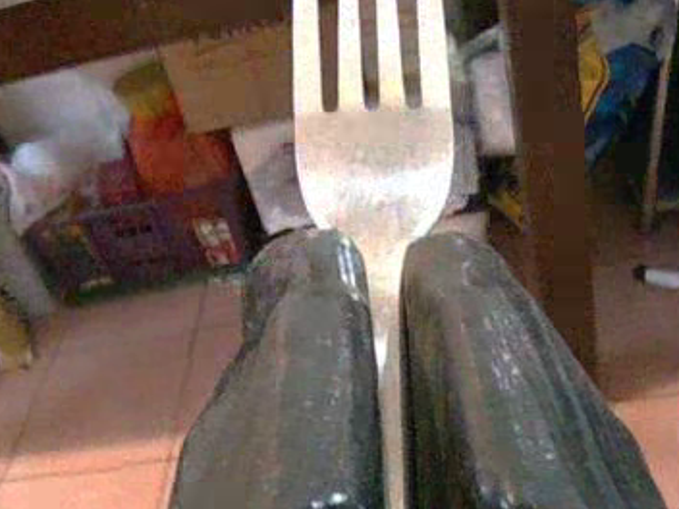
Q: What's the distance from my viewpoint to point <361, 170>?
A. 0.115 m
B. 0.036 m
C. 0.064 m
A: A
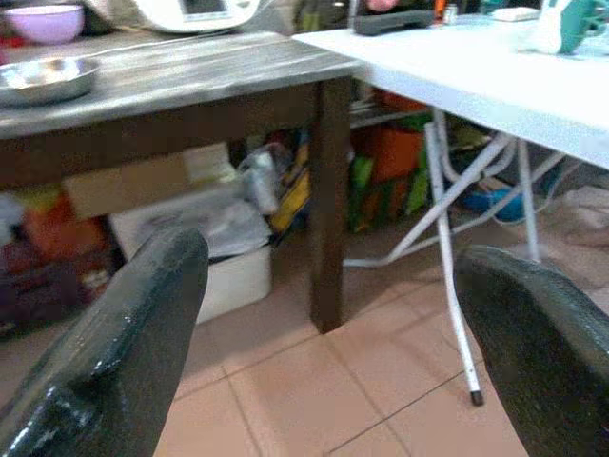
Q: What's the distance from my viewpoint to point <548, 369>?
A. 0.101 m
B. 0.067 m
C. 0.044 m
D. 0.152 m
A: B
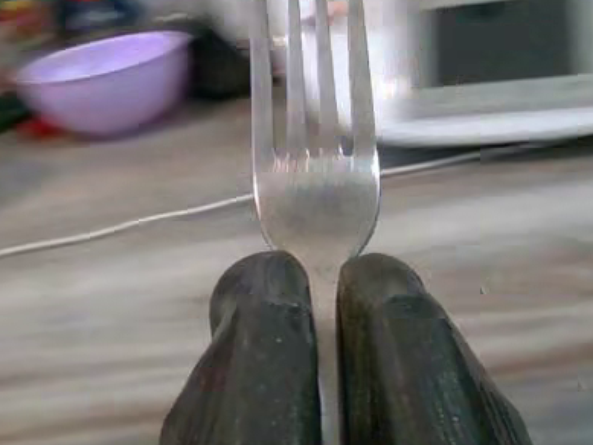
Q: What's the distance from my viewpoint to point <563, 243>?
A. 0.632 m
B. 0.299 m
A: B
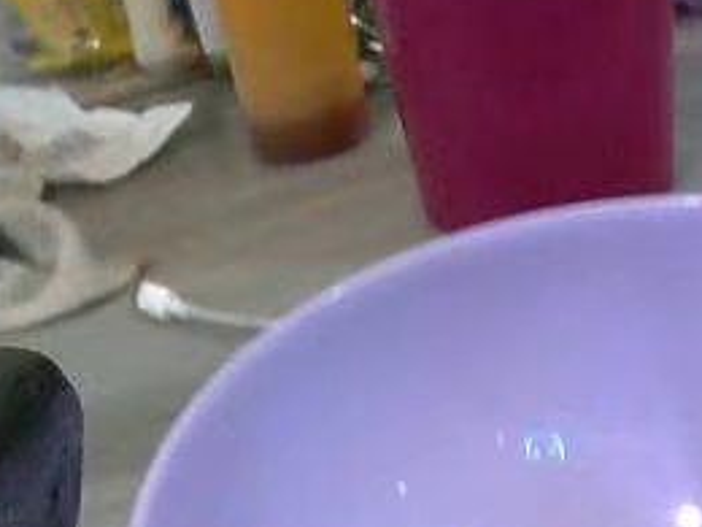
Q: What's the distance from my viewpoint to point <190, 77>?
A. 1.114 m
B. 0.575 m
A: B
